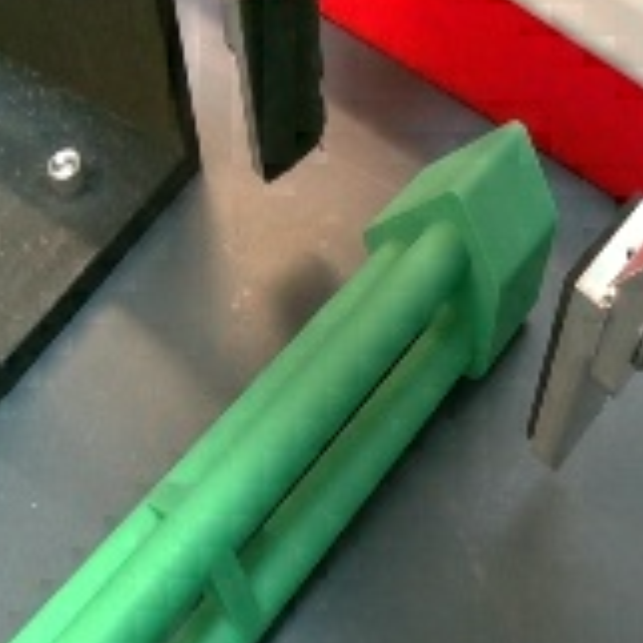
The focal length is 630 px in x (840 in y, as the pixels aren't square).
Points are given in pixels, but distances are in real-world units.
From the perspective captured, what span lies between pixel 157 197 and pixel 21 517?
79 mm

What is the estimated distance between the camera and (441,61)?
8.52 inches

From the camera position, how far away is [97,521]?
0.470 ft

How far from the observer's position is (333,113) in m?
0.217

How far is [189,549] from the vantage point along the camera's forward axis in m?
0.106

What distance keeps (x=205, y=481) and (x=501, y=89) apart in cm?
14.4

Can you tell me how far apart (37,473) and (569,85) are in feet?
0.544

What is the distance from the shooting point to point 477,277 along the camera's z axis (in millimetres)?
138

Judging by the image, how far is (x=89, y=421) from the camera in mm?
157

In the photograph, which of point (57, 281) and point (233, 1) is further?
point (57, 281)

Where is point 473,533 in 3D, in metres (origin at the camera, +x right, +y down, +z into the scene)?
(0.035, 0.036, 0.137)

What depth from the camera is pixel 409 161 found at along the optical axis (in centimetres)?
20.3

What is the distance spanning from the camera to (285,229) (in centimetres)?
18.9

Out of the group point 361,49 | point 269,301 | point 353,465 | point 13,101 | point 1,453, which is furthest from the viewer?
point 361,49

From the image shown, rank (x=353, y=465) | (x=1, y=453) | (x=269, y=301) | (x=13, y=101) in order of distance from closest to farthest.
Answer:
(x=353, y=465) → (x=1, y=453) → (x=269, y=301) → (x=13, y=101)

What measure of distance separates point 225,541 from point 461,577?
5.4 cm

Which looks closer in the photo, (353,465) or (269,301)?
(353,465)

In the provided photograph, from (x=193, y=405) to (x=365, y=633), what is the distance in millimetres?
61

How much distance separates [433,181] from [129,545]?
90mm

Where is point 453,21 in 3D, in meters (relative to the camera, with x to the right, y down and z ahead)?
(0.043, -0.073, 0.206)

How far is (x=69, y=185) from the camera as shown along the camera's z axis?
0.186 m

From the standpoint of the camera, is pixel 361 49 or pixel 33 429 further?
pixel 361 49

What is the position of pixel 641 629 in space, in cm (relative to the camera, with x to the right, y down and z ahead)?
(6.8, 4.9, 12.4)
